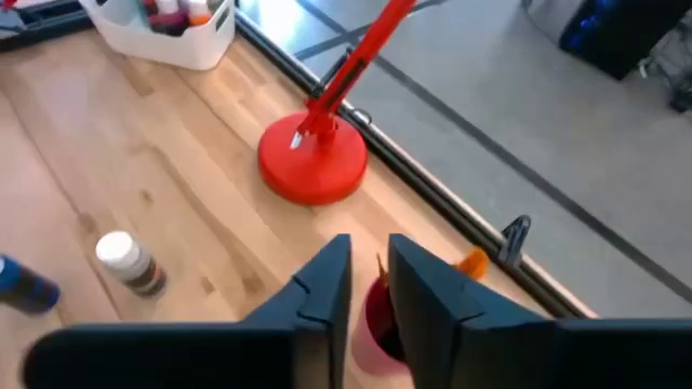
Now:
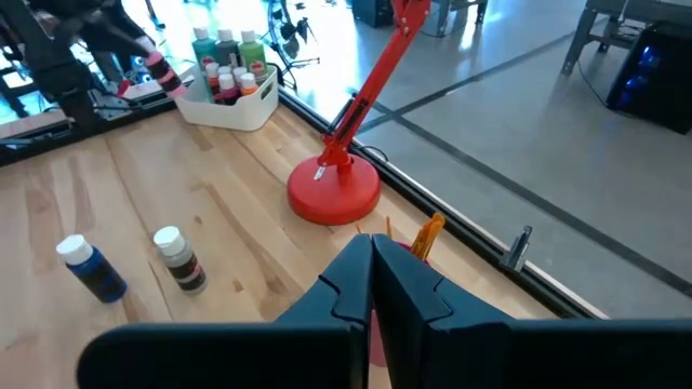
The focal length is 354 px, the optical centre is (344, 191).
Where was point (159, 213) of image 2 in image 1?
[91, 186]
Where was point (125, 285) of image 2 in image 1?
[58, 289]
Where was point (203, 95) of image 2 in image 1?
[132, 14]
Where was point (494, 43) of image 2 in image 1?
out of view
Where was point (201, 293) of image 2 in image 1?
[162, 297]
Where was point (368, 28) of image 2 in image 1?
out of view
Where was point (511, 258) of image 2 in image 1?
[510, 254]
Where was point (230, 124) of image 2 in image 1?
[175, 60]
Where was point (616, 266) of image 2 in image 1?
[547, 207]
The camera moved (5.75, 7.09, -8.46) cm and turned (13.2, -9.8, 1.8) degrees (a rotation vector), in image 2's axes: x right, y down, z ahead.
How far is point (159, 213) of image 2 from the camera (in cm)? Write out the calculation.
Match in image 1: (91, 186)
Lens distortion: small
Without the rotation = (91, 186) rotated by (-13.2, 9.8, -1.8) degrees = (170, 272)
Shift in y = 272 − 213 = 59 px
Pixels from centre = 272 − 191 = 81 px
Depth = (focal length × move down − pixels from centre × move ahead) / shift = (354 × 7.09 − 81 × (-8.46)) / 59 = (2509.86 − (-685.26)) / 59 = 3195.12 / 59 = 54.2 cm
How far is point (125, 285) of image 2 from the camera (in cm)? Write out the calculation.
Match in image 1: (58, 289)
Lens distortion: small
Without the rotation = (58, 289) rotated by (-13.2, 9.8, -1.8) degrees = (131, 375)
Shift in y = 375 − 285 = 90 px
Pixels from centre = 375 − 191 = 184 px
Depth = (focal length × move down − pixels from centre × move ahead) / shift = (354 × 7.09 − 184 × (-8.46)) / 90 = (2509.86 − (-1556.64)) / 90 = 4066.5 / 90 = 45.2 cm
